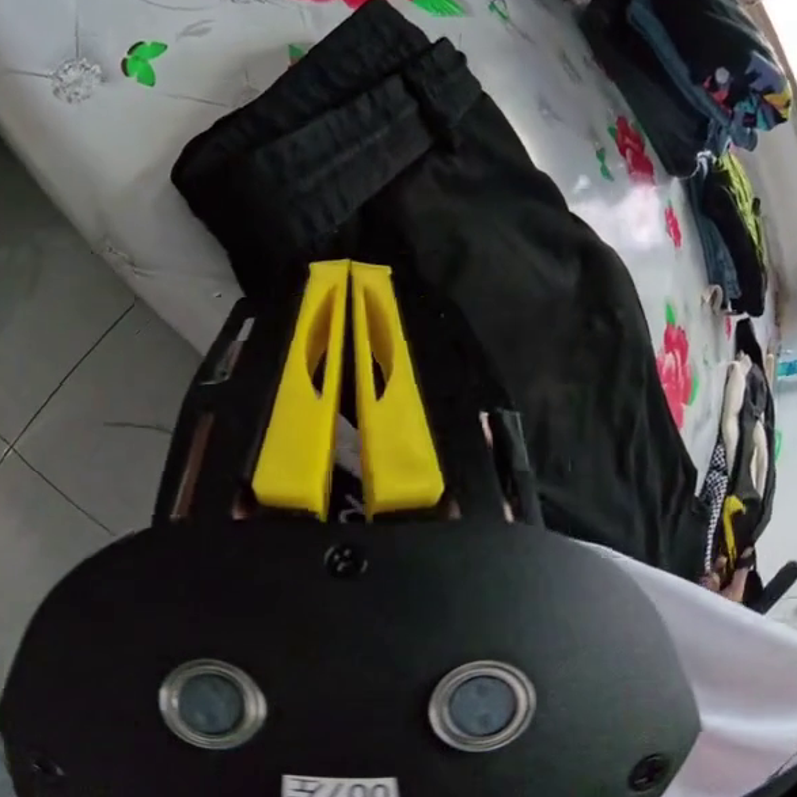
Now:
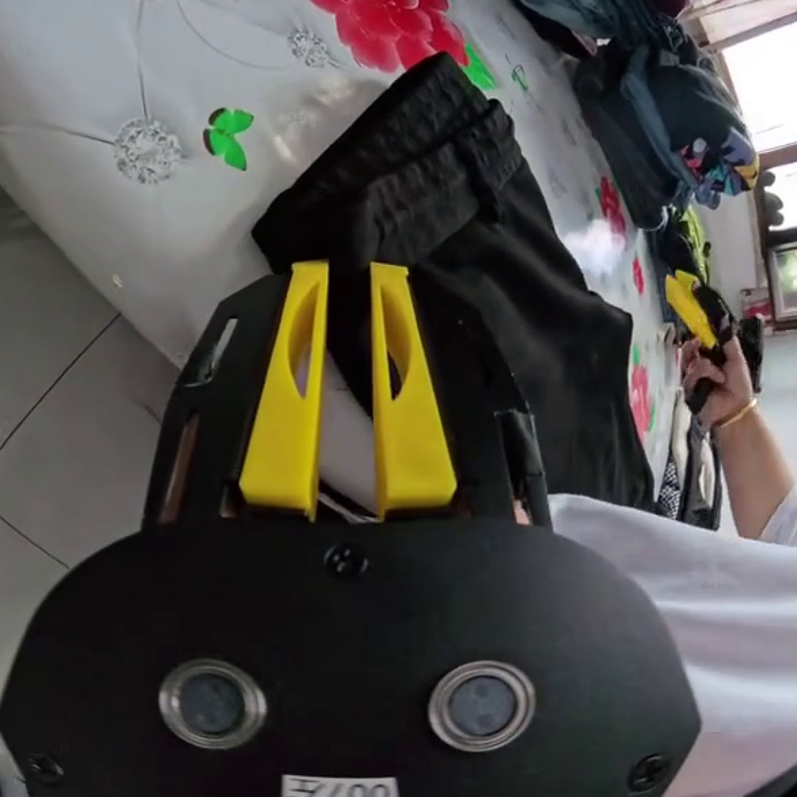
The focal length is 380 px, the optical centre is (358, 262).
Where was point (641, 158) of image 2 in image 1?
[663, 96]
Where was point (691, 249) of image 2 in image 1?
[736, 202]
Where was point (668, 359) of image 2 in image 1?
[716, 325]
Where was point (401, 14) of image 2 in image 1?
out of view
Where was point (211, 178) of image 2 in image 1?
[124, 94]
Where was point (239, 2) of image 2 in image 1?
out of view
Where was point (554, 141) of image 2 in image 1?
[547, 72]
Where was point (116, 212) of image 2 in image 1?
[50, 128]
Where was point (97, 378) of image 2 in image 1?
[129, 347]
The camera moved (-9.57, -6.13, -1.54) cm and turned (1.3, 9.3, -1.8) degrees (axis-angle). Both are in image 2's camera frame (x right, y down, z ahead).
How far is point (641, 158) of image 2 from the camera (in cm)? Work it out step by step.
In image 1: (663, 96)
Lens distortion: too large to triangulate
Depth by eye: about 61.1 cm
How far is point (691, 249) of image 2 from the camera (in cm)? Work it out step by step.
In image 1: (736, 202)
Lens distortion: too large to triangulate
Depth by eye: about 72.7 cm
